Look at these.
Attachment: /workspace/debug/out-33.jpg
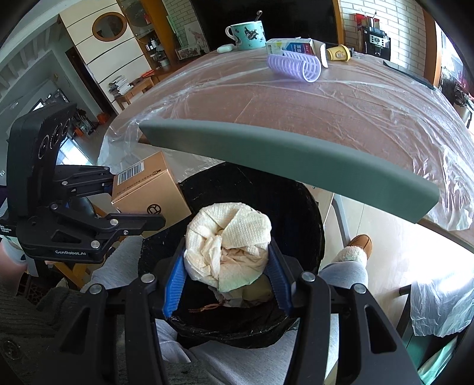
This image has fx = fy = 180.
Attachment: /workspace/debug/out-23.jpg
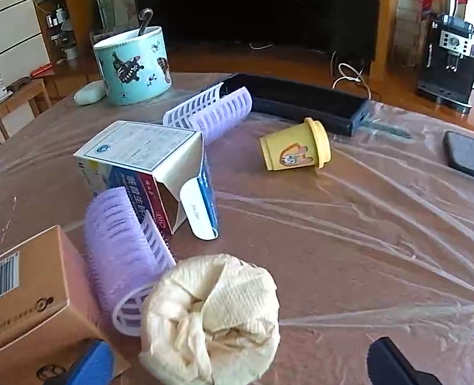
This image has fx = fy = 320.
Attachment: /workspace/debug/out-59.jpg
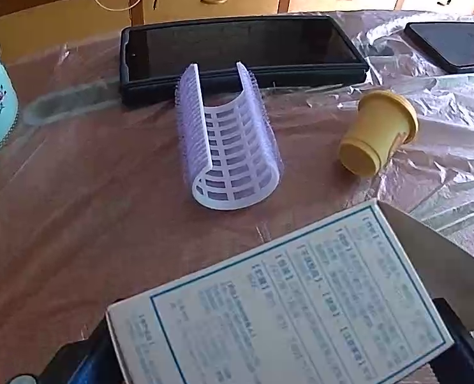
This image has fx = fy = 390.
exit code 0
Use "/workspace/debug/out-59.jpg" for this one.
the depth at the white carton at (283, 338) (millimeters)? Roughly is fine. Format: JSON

{"value_mm": 86}

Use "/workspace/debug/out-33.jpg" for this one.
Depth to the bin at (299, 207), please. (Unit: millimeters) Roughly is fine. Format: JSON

{"value_mm": 215}

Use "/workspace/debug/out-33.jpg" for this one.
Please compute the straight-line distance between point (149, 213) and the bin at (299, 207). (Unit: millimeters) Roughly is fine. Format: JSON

{"value_mm": 172}

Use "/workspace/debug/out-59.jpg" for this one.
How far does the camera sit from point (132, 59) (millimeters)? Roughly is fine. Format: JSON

{"value_mm": 230}

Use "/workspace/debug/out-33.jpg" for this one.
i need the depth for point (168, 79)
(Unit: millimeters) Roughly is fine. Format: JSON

{"value_mm": 346}

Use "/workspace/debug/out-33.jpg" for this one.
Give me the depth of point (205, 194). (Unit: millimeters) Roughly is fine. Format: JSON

{"value_mm": 290}

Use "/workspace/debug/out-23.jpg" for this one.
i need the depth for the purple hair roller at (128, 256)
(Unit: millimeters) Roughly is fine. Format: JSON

{"value_mm": 121}

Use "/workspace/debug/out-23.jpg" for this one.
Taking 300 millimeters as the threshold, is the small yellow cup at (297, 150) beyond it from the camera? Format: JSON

{"value": false}

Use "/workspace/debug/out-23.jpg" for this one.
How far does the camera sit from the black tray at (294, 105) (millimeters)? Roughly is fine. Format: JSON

{"value_mm": 271}

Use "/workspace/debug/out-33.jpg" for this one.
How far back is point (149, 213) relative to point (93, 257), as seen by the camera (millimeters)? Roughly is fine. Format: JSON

{"value_mm": 51}

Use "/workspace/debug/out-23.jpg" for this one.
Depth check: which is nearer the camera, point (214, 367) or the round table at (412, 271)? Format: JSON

{"value": "point (214, 367)"}

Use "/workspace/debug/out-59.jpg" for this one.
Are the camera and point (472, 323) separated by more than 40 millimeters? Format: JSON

{"value": true}

